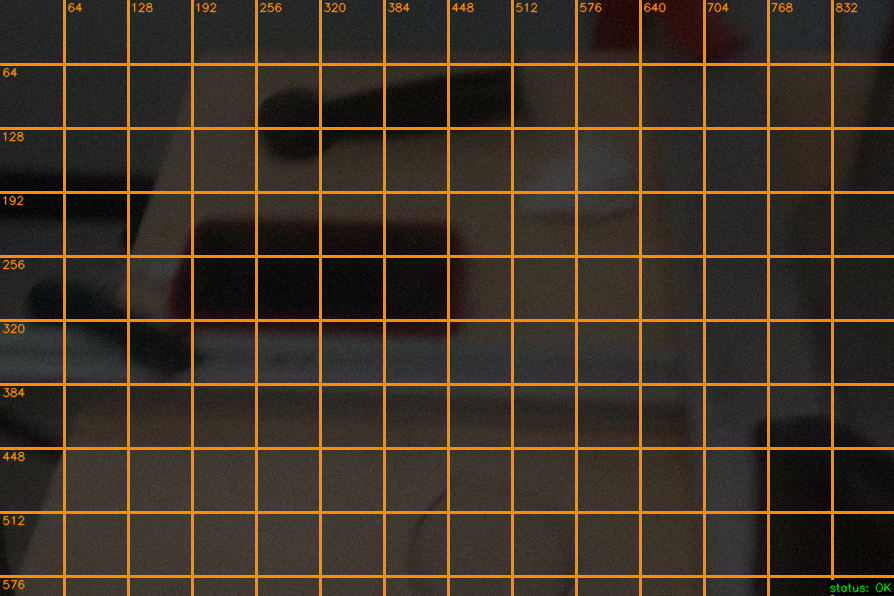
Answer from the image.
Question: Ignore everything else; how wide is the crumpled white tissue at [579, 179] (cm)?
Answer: 4.9cm

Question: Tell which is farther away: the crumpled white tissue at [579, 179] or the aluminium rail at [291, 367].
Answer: The crumpled white tissue

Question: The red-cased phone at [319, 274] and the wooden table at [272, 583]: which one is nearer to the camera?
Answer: The wooden table

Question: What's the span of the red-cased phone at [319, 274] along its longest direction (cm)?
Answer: 15.1cm

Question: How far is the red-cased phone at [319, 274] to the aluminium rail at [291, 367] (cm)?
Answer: 7.1cm

